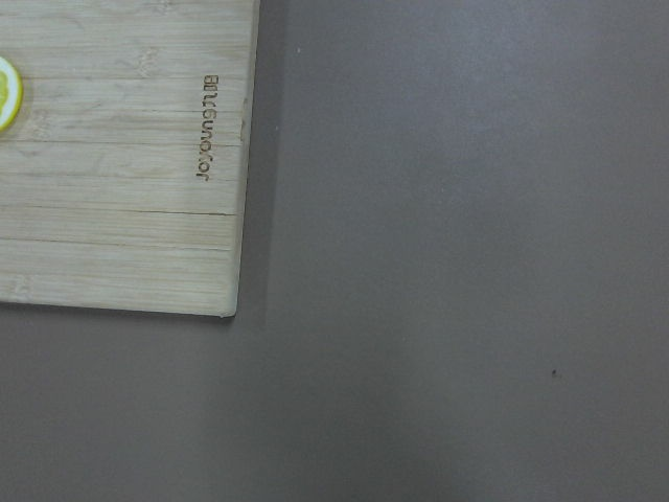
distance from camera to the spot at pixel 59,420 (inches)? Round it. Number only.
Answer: 13
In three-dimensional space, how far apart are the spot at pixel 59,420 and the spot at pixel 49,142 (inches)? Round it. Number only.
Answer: 7
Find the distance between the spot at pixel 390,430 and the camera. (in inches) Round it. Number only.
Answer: 12
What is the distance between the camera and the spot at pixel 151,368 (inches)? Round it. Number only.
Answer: 13
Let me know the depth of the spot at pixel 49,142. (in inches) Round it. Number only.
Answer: 13
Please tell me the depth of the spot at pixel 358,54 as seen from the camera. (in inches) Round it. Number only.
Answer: 13
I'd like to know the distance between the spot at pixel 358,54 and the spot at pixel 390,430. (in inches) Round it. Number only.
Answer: 10
